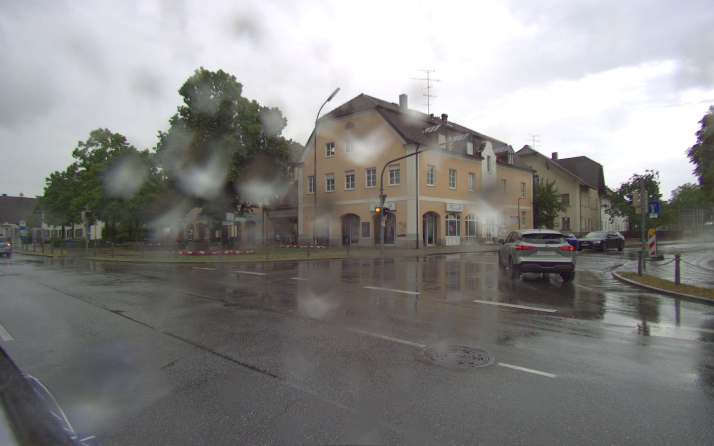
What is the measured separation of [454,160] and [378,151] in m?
6.91

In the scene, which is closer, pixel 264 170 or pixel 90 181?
pixel 264 170

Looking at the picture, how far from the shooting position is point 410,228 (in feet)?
93.6

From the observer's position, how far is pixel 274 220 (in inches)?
1578

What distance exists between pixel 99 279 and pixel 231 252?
16530 mm

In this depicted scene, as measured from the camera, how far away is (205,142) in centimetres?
2637

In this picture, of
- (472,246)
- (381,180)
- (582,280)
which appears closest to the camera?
(582,280)

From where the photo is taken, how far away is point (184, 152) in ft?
85.7

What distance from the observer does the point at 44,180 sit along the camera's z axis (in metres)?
50.5

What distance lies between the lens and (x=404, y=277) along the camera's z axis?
28.7 m

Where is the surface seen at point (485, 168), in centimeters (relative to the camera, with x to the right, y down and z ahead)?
(1282, -494, 3540)

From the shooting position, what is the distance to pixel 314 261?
2117 centimetres

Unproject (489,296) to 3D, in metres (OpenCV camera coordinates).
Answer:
(12.94, 6.87, 34.89)

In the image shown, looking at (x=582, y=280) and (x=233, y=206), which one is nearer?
(x=582, y=280)

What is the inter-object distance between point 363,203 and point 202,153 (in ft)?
42.7

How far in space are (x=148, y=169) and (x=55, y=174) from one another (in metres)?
21.9

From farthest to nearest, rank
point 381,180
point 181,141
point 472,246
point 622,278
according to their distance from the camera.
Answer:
point 472,246 > point 381,180 > point 181,141 > point 622,278

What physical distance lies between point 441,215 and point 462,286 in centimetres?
665

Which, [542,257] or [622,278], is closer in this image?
[542,257]

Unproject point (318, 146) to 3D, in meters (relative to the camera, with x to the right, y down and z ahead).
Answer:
(-3.06, -6.77, 34.52)

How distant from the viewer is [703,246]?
1963cm

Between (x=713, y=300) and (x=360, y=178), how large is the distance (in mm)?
24767

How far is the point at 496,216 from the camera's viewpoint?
3647 cm
